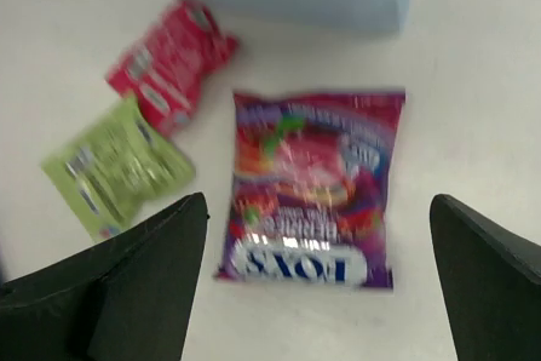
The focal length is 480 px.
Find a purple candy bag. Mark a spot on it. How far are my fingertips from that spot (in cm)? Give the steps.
Where the fingertips would meet: pixel (317, 206), depth ~ 14.9 cm
Purple candy bag: pixel (312, 184), depth ~ 34.9 cm
Forward = object depth - fingertip depth = 34.9 - 14.9 = 20.0 cm
Right of the fingertips ~ -0.5 cm
Down from the fingertips ~ 0.8 cm
Straight-line distance = sqrt(forward**2 + right**2 + down**2) = sqrt(20.0**2 + (-0.5)**2 + 0.8**2) = 20.0 cm
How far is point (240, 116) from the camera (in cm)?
36.9
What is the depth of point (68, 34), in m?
0.408
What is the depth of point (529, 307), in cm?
8.0
